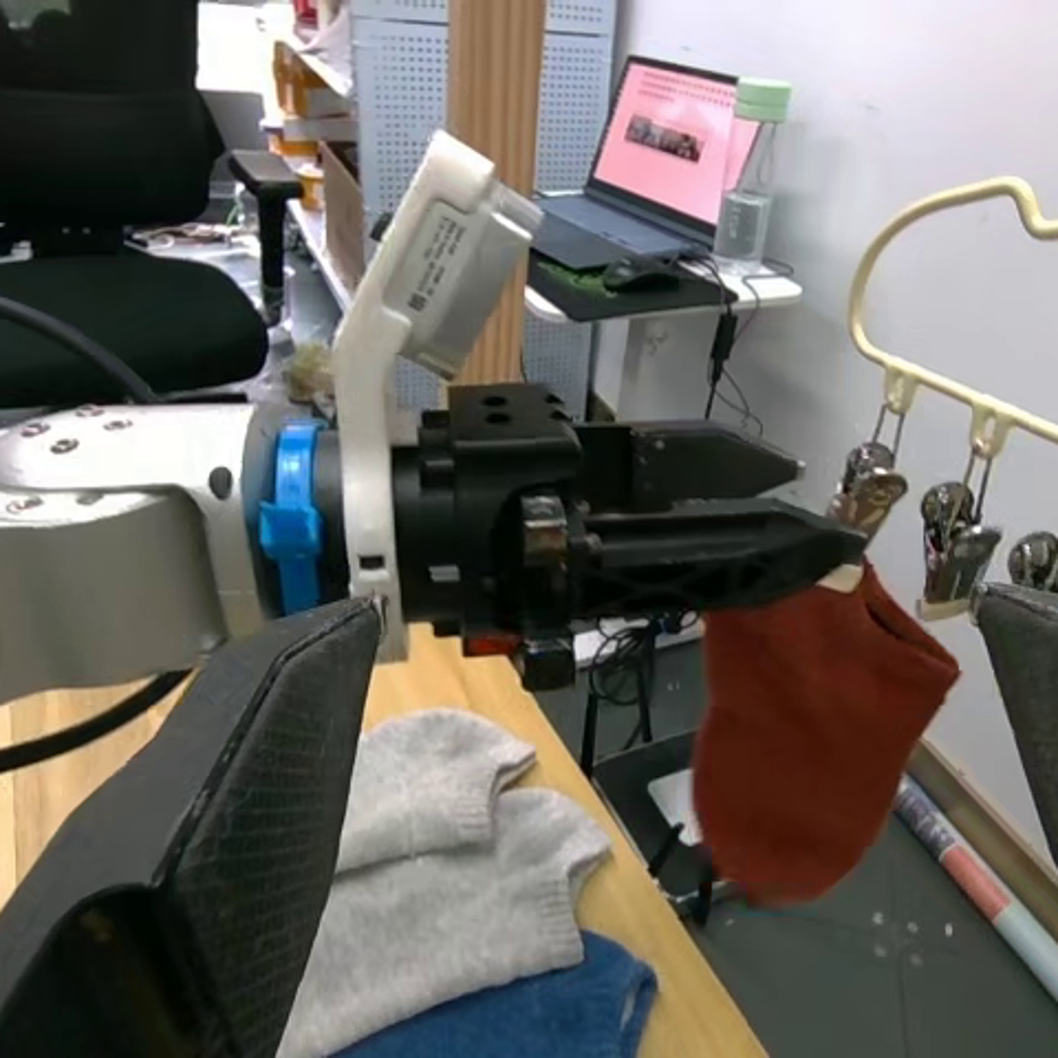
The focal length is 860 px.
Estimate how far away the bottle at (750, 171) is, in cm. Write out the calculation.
Real size ~ 25.9 cm
Opposite edges: (734, 271), (765, 80)
Size in pixels = sqrt((765 - 734)**2 + (271 - 80)**2) = 193 px
Depth = focal length * real size / size in pixels = 860 * 25.9 / 193 = 115.4 cm
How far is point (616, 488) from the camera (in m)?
0.25
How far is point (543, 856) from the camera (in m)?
0.38
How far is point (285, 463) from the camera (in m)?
0.19
